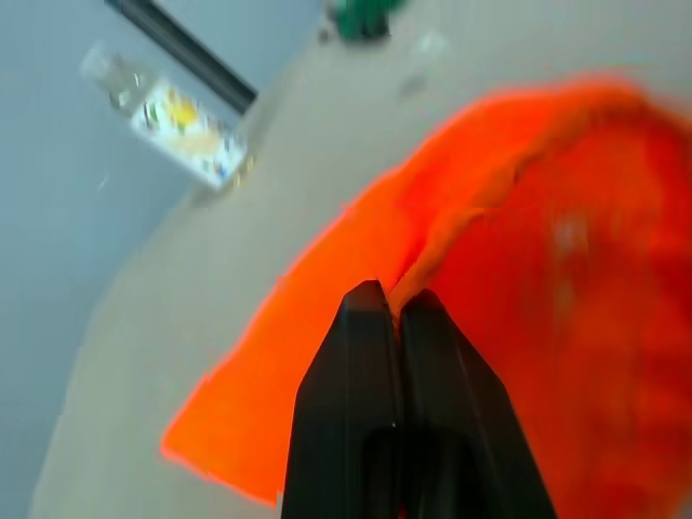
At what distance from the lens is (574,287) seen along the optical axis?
0.357 ft

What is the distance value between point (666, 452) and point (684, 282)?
0.04 m

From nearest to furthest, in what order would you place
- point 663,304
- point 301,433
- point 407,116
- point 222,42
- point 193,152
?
point 301,433
point 663,304
point 407,116
point 193,152
point 222,42

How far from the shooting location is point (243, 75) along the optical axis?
77.3 cm

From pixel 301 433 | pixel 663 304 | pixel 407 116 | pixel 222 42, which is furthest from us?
pixel 222 42

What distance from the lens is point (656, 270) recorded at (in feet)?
0.35

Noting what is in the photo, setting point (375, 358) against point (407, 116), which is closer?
point (375, 358)

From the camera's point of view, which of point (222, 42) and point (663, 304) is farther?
point (222, 42)

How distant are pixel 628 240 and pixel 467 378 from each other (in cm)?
7.6

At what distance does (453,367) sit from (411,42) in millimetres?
329

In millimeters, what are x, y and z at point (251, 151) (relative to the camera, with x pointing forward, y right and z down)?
(461, -103, -120)

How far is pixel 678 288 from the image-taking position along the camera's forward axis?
10.5 cm

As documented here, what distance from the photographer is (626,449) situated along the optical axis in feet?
0.31

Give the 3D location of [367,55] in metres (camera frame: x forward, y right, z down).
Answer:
(0.389, 0.019, -0.191)

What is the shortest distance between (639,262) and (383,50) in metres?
0.32

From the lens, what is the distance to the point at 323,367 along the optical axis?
6.6 cm

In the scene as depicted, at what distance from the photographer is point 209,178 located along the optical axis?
0.46m

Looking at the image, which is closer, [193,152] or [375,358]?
[375,358]

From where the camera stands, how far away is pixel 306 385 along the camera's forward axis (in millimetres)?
65

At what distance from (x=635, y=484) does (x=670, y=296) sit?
4.6cm

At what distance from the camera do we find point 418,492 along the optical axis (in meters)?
0.06

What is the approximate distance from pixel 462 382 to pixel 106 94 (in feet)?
1.51

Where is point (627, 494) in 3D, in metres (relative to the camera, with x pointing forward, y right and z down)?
(0.092, 0.062, 0.051)
